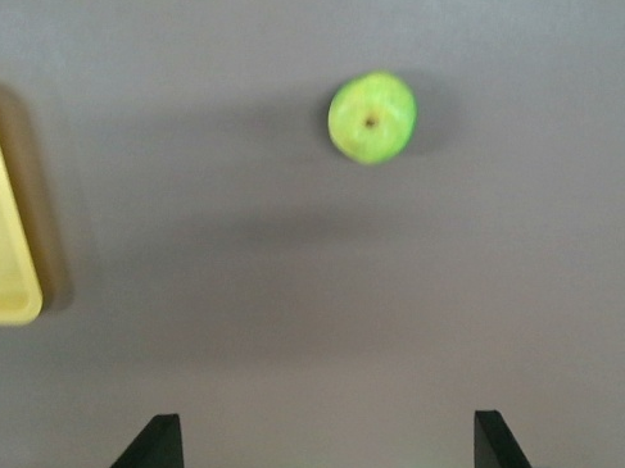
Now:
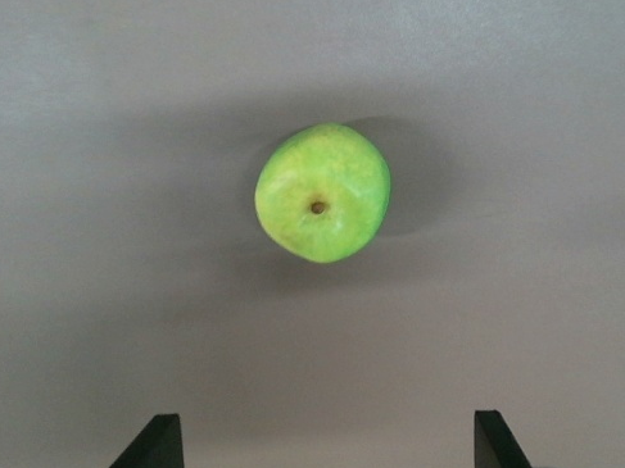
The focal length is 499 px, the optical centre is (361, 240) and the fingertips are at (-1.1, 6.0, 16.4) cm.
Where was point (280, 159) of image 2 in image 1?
[347, 90]
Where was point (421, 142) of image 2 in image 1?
[439, 88]
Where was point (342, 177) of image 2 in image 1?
[388, 103]
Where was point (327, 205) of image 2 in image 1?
[377, 122]
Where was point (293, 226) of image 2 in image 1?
[353, 135]
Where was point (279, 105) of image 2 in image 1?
[342, 57]
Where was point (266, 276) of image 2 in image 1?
[318, 184]
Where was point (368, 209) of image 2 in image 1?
[403, 126]
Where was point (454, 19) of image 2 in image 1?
[465, 3]
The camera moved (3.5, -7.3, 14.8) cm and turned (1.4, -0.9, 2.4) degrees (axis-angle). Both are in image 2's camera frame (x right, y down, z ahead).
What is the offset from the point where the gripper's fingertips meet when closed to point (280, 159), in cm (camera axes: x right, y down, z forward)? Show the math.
Same point in image 1: (347, 90)
Lens distortion: small
Without the rotation = (347, 90) rotated by (-1.4, 0.9, -2.4) degrees = (349, 104)
Shift in x = 349 - 280 = 69 px
Pixels from centre = 349 - 361 = -12 px
Depth = (focal length * move right - pixels from centre * move ahead) / shift = (499 * 3.5 - (-12) * 14.8) / 69 = (1746.5 - (-177.6)) / 69 = 1924.1 / 69 = 27.9 cm
Right of the camera = (x - centre x) * depth / focal length = (280 - 361) * 27.9 / 499 = -4.5 cm
Down from the camera = (y - centre y) * depth / focal length = (159 - 240) * 27.9 / 499 = -4.5 cm
Offset = (right, down, depth) - fingertips = (-4.5, -4.5, 27.9) - (-1.1, 6.0, 16.4) = (-3.4, -10.5, 11.5) cm
Between the fingers? no
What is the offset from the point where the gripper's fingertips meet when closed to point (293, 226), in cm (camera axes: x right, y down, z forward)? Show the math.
Same point in image 1: (353, 135)
Lens distortion: small
Without the rotation = (353, 135) rotated by (-1.4, 0.9, -2.4) degrees = (357, 148)
Shift in y = 148 - 226 = -78 px
Pixels from centre = 148 - 240 = -92 px
Depth = (focal length * move down - pixels from centre * move ahead) / shift = (499 * (-7.3) - (-92) * 14.8) / (-78) = (-3642.7 - (-1361.6)) / (-78) = -2281.1 / (-78) = 29.2 cm
Right of the camera = (x - centre x) * depth / focal length = (293 - 361) * 29.2 / 499 = -4.0 cm
Down from the camera = (y - centre y) * depth / focal length = (226 - 240) * 29.2 / 499 = -0.8 cm
Offset = (right, down, depth) - fingertips = (-4.0, -0.8, 29.2) - (-1.1, 6.0, 16.4) = (-2.9, -6.8, 12.8) cm
Between the fingers? no
